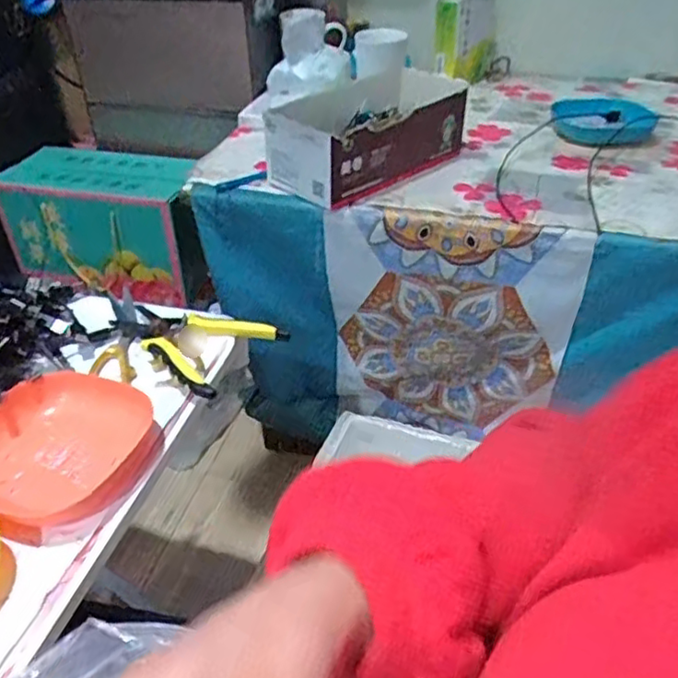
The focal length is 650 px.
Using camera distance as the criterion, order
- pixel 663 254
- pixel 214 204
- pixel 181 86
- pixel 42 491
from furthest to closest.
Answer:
pixel 181 86 → pixel 214 204 → pixel 663 254 → pixel 42 491

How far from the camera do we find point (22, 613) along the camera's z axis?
16.21 inches

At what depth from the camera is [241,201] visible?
82.4 centimetres

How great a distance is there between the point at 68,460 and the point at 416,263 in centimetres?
47.4

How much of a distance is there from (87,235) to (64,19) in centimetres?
33.5

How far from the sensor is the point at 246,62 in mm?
968

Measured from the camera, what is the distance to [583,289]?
77.8cm

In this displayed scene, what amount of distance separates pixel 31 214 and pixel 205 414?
1.436 feet

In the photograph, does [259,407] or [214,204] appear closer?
[214,204]

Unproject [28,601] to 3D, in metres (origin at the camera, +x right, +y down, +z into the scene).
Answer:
(-0.200, 0.169, 0.417)

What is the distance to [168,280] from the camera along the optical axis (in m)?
1.067

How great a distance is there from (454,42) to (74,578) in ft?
3.179

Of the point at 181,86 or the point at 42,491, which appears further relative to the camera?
the point at 181,86

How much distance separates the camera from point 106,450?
0.514 meters

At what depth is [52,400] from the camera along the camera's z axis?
53.9 cm

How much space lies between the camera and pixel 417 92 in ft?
2.958

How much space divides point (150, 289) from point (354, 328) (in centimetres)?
38.0

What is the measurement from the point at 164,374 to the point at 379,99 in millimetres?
511

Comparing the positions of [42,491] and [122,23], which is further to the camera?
[122,23]

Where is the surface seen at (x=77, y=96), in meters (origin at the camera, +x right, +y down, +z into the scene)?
(-0.440, -0.409, 1.098)

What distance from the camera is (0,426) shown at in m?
0.517

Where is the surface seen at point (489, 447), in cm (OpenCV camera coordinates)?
(8.6, 6.2, 37.5)

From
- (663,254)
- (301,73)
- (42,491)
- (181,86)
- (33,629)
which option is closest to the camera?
(33,629)
